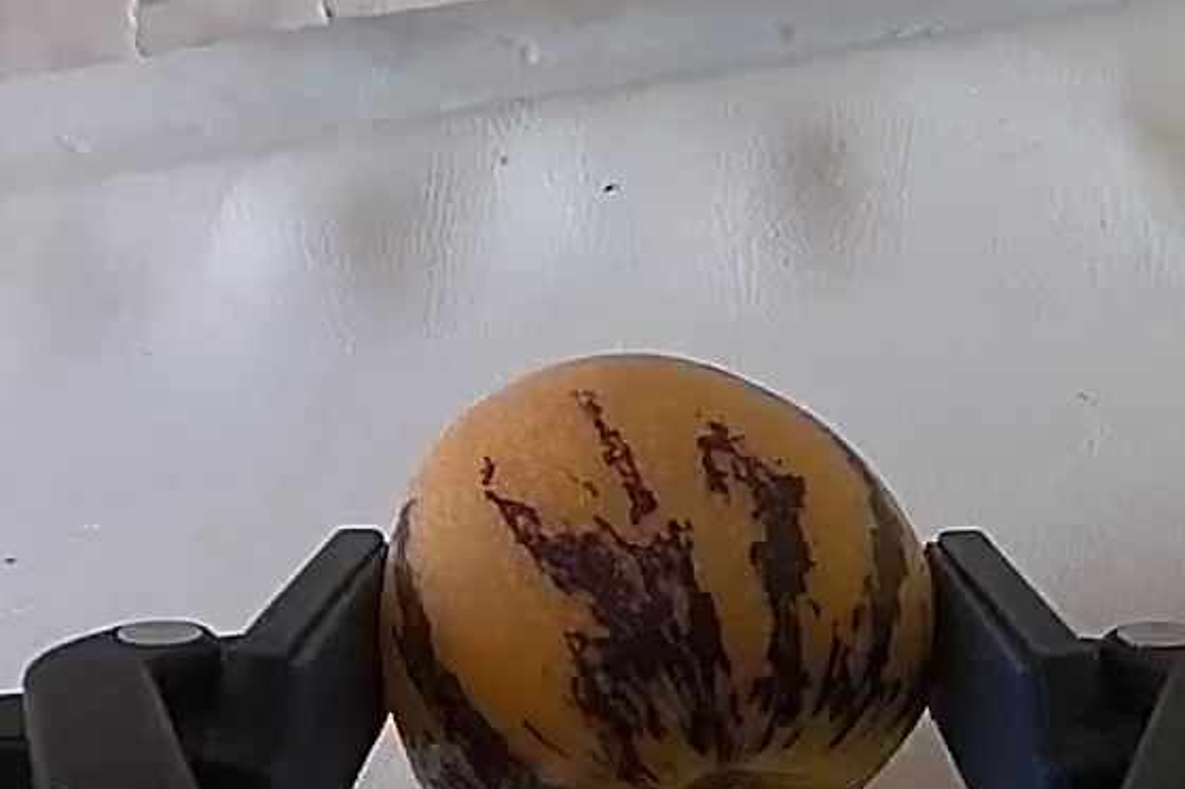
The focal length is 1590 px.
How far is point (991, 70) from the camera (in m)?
0.293
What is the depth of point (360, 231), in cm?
29.8
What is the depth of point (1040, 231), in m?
0.268
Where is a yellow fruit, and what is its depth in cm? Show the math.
Location: (661, 616)
Endpoints: (390, 692), (904, 521)
Size in the image = √((904 - 390)² + (692 - 521)²) = 542 px
Real size ≈ 4.4 cm
Distance = focal length · real size / size in the image = 1590 · 4.4 / 542 = 12.9 cm
